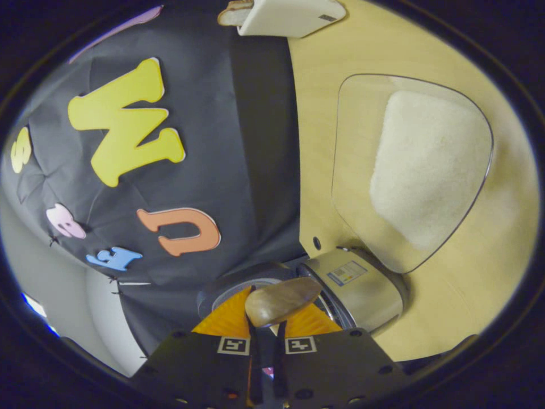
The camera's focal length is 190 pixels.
distance camera to pixel (269, 248): 888 mm.
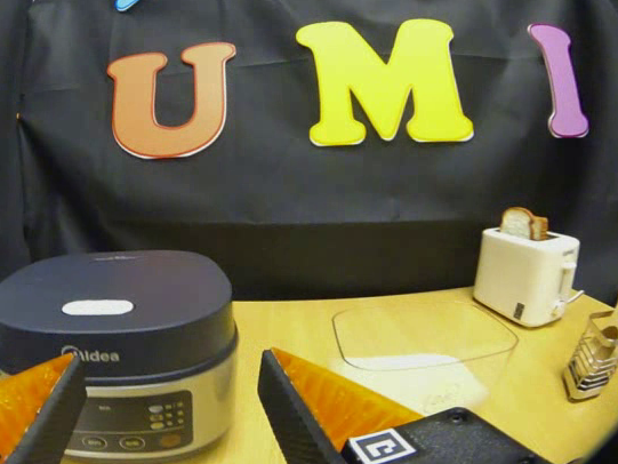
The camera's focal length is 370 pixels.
distance camera to pixel (266, 448): 285 mm.
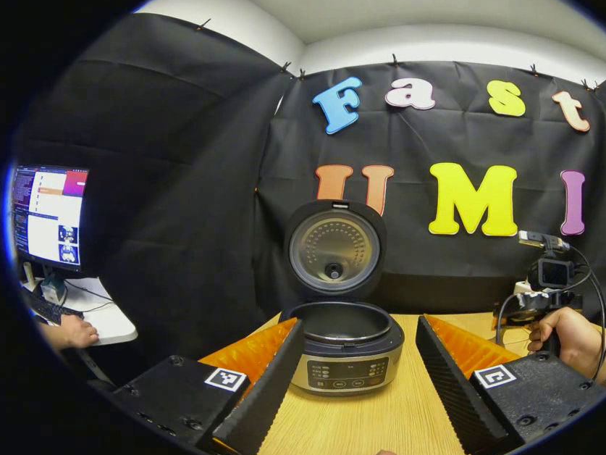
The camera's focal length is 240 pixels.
distance camera to the rice cooker located at (344, 356): 256 mm.
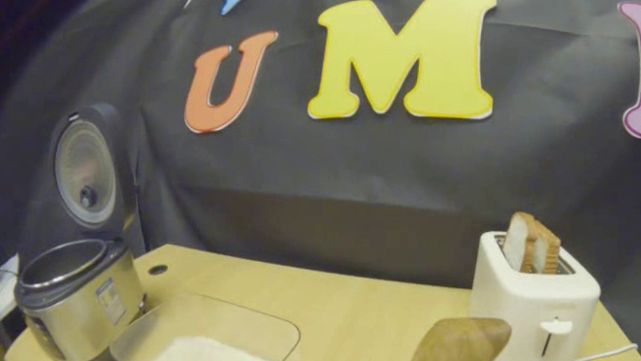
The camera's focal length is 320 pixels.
distance camera to pixel (262, 80): 700 mm.
